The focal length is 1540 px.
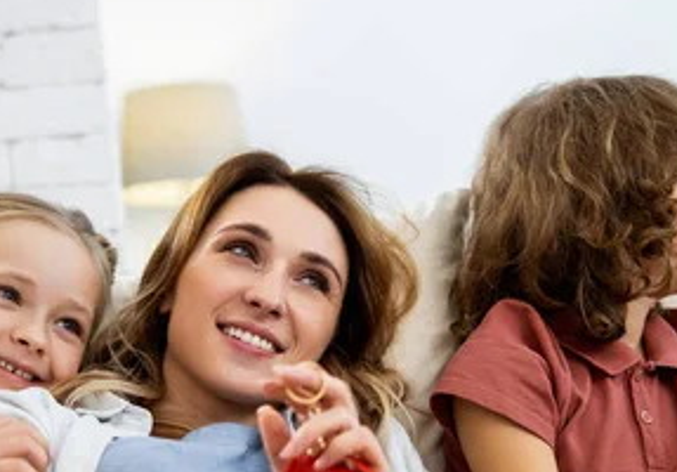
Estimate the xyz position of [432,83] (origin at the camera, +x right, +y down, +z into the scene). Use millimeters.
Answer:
(265, -426, 4349)

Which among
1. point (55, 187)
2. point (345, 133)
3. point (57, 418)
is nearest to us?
point (57, 418)

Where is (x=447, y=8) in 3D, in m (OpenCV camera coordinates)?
(0.31, -0.64, 4.37)

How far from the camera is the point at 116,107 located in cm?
426

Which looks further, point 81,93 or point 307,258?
point 81,93

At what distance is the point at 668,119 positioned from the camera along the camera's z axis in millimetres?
1807

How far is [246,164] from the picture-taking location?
187 cm

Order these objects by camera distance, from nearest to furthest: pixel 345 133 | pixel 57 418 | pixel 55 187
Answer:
pixel 57 418 < pixel 55 187 < pixel 345 133

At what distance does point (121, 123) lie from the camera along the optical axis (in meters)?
4.03

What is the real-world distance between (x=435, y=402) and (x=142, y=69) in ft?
9.16

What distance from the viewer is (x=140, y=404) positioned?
68.2 inches

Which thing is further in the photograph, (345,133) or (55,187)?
(345,133)

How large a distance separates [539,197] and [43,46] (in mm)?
1891

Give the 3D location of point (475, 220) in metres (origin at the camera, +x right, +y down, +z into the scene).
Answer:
(0.16, -0.02, 1.86)

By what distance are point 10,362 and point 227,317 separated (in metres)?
0.24

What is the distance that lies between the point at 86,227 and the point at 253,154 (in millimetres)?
221

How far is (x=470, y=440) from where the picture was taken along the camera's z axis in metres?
1.60

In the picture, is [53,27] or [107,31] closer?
[53,27]

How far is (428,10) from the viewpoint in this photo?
4.37m

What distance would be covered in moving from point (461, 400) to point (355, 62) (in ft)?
9.18

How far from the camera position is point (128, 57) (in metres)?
4.30

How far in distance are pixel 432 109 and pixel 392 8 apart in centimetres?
31

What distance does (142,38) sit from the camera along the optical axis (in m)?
4.31
